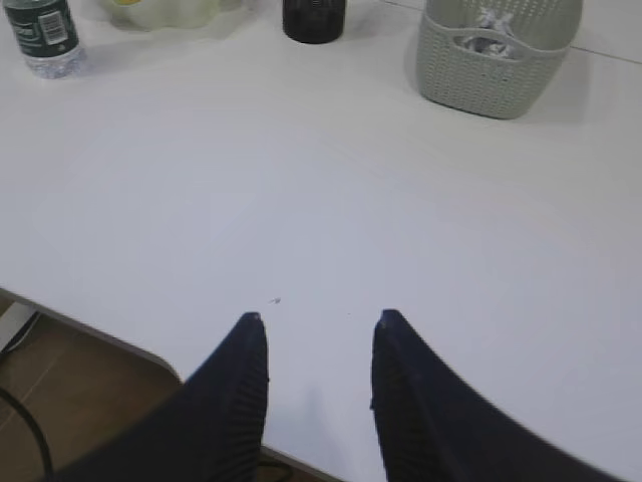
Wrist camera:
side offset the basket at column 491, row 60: 17 cm right
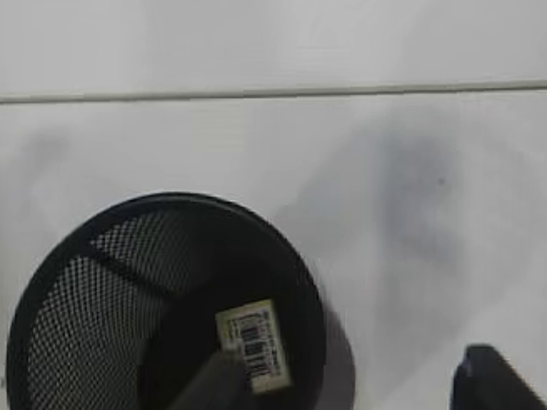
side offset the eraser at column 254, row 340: 3 cm left
